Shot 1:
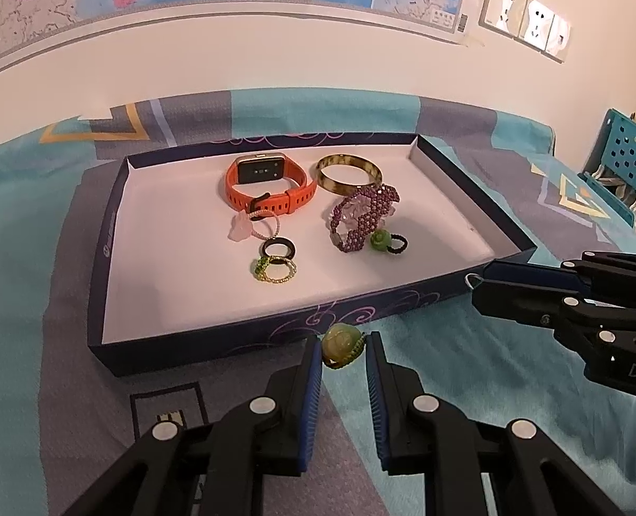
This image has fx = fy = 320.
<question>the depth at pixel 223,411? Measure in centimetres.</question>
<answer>13.9 centimetres</answer>
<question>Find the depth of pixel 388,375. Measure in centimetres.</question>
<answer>9.0 centimetres</answer>
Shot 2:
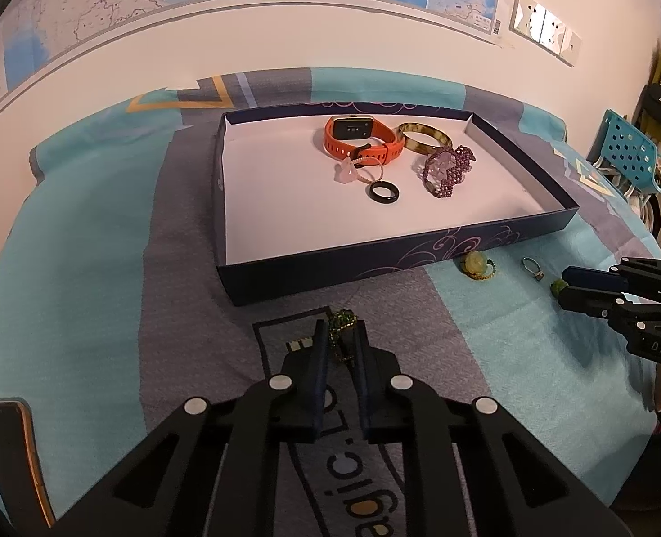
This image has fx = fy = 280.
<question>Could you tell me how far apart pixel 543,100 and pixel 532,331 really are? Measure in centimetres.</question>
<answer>58.1 centimetres</answer>
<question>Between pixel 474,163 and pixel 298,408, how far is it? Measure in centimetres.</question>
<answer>27.8 centimetres</answer>
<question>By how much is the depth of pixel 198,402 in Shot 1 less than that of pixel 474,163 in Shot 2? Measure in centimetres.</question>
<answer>10.6 centimetres</answer>
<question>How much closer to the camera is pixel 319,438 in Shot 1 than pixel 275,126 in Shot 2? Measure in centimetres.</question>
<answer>9.9 centimetres</answer>
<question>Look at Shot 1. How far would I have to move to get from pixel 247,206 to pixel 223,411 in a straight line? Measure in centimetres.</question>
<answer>14.1 centimetres</answer>
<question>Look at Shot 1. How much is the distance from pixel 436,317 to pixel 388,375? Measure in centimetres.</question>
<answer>11.6 centimetres</answer>
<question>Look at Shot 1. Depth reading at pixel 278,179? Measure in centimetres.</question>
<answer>27.4 centimetres</answer>
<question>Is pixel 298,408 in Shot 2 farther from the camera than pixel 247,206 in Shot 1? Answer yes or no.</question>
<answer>no</answer>
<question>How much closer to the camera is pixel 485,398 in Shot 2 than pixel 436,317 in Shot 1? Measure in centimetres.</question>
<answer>12.6 centimetres</answer>
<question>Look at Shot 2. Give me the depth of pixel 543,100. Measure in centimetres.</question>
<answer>38.2 centimetres</answer>
